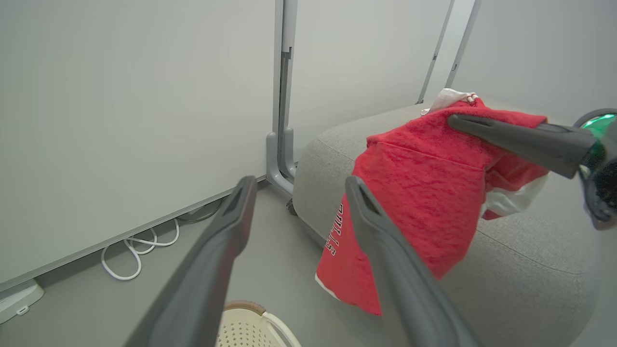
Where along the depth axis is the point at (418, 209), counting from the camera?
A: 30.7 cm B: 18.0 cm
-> B
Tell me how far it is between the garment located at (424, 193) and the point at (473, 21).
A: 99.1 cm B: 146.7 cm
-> B
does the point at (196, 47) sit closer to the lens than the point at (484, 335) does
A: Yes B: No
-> B
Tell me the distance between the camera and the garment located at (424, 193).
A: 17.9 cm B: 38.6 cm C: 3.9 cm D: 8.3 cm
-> A
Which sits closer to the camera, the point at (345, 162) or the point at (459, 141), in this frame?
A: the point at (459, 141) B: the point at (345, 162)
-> A
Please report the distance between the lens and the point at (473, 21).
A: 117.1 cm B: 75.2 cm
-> A
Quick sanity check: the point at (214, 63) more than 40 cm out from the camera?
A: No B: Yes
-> B
